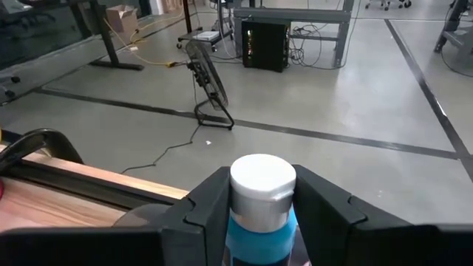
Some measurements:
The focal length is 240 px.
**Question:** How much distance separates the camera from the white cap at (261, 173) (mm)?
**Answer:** ~99mm

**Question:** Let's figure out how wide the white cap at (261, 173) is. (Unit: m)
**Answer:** ~0.023m

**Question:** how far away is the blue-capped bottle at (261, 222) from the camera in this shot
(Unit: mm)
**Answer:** ~92mm

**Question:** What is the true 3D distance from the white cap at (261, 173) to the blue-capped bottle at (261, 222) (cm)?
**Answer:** ~1.9cm

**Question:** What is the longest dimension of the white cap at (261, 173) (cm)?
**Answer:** ~3.3cm

